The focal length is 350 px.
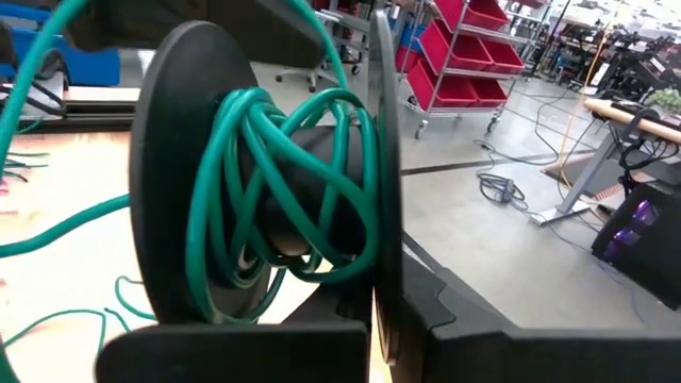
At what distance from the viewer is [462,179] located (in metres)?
2.507

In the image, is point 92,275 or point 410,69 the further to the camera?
point 410,69

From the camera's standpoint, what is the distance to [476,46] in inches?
116.67

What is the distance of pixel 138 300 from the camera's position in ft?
0.937

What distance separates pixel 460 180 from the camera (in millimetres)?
2480

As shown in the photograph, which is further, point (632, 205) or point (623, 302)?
point (632, 205)

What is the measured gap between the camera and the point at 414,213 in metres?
1.973

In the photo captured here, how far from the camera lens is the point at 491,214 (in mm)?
2154

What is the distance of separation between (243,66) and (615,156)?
2.734 metres

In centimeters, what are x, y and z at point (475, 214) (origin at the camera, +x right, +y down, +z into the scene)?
(81.7, 12.9, 211.1)

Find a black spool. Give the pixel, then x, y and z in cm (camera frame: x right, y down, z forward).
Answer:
[267,197], at (-1.9, 0.1, 8.7)

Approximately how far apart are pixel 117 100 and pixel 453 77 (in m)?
2.977

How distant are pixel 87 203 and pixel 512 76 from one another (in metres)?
3.770

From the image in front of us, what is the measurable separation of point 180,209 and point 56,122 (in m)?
0.527

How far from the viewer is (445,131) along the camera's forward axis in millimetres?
3340

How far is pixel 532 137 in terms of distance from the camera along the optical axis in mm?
3755

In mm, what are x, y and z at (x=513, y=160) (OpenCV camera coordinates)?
(1553, -302, 3109)

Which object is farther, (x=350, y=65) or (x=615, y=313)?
(x=350, y=65)
